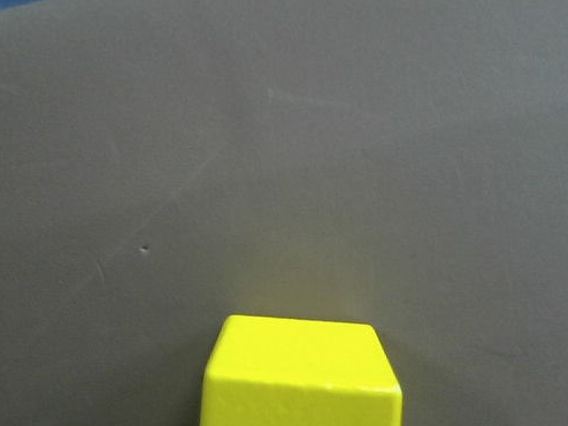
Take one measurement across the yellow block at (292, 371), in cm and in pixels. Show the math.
Physical span ≈ 5.0 cm
Edge pixels: (206, 371), (392, 371)
Span in pixels = 392 − 206 = 186 px
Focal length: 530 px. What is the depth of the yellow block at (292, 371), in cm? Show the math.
Depth = focal length × physical span ÷ span in pixels = 530 × 5.0 ÷ 186 = 14.2 cm
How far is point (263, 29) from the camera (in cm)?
18.4
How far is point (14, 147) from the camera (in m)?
0.185
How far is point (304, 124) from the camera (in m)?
0.183
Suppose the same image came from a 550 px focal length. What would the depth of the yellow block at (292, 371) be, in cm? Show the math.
Depth = focal length × physical span ÷ span in pixels = 550 × 5.0 ÷ 186 = 14.8 cm
